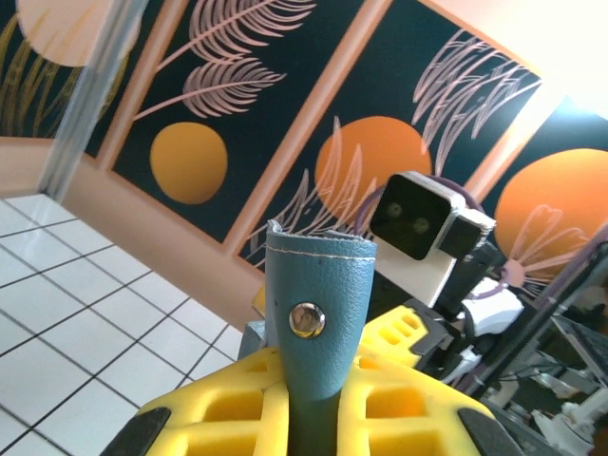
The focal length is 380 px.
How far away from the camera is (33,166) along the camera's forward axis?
804 mm

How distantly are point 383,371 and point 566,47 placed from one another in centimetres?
79.9

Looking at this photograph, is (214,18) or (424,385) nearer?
(424,385)

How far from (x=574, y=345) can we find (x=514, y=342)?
95 millimetres

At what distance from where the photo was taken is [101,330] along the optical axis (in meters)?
0.592

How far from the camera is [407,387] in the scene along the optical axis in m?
0.070

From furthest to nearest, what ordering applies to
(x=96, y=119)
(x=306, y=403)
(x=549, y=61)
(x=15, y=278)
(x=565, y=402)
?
1. (x=565, y=402)
2. (x=96, y=119)
3. (x=549, y=61)
4. (x=15, y=278)
5. (x=306, y=403)

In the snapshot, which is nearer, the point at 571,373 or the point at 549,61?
the point at 549,61

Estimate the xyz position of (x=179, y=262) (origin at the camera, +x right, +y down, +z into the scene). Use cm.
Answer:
(-28.5, 7.5, 86.9)

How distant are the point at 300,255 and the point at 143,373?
0.593 metres

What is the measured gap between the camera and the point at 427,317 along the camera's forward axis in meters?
0.192

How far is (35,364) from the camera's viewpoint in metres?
0.486

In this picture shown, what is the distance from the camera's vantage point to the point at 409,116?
0.713 metres

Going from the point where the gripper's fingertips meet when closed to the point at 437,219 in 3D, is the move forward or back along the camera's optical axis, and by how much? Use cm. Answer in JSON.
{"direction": "forward", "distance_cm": 11.6}

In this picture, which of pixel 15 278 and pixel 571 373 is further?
pixel 571 373

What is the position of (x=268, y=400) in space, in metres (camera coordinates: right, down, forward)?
(-0.006, 0.030, 0.066)

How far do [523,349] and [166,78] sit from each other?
35.60 inches

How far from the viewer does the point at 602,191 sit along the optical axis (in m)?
0.678

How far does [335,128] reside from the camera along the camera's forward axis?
0.745 meters

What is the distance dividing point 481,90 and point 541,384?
3.159ft

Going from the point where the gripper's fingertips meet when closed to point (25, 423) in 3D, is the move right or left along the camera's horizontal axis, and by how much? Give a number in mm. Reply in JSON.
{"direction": "left", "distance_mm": 316}

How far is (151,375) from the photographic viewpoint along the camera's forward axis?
0.574 m

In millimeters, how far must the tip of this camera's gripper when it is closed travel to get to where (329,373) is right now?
26

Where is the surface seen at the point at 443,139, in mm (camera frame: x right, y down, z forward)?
(267, -173, 711)

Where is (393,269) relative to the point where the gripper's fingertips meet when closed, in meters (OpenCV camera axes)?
(0.054, -0.011, 0.132)

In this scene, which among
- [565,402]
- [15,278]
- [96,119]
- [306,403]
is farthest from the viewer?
[565,402]

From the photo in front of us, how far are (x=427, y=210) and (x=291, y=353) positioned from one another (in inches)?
6.43
